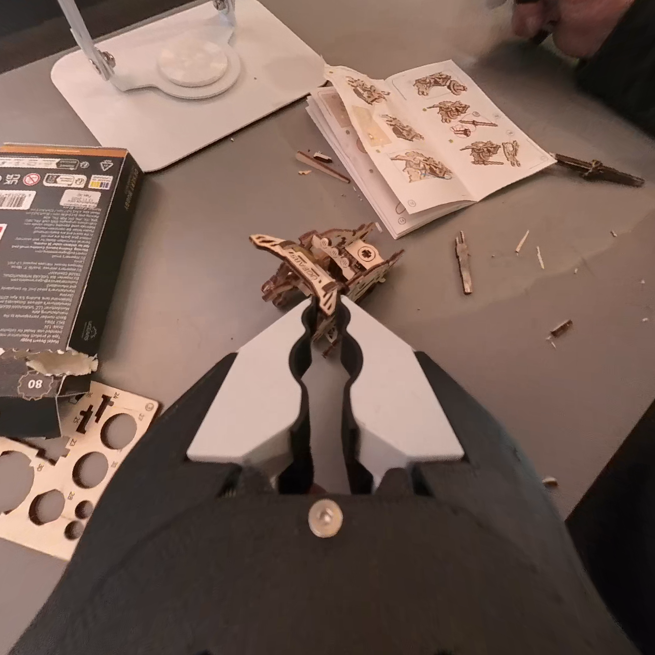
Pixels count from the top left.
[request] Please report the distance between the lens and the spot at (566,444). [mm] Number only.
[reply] 188
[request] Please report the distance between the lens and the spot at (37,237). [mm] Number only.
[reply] 180
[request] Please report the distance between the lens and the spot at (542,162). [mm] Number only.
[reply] 252
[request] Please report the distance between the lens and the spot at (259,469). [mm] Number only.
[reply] 65
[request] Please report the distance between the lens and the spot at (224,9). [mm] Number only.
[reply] 271
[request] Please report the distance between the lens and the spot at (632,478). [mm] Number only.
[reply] 182
